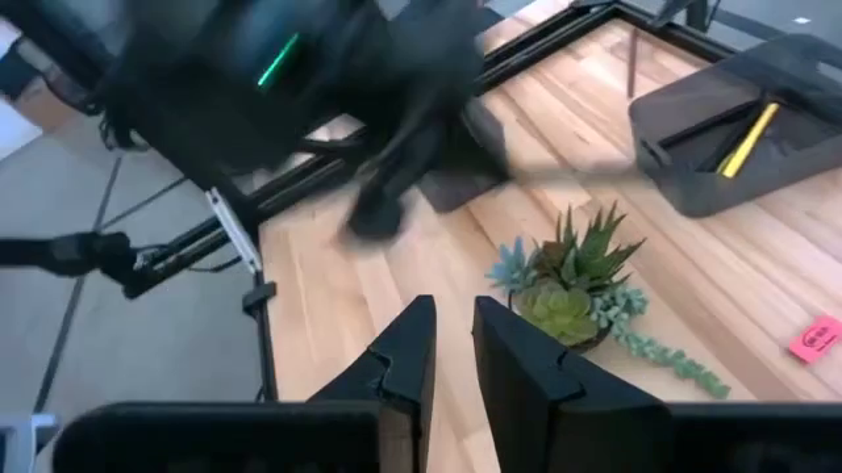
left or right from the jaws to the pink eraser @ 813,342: right
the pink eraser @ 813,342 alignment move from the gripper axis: right: 12.9in; down: 6.0in
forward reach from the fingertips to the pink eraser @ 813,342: 8.3in
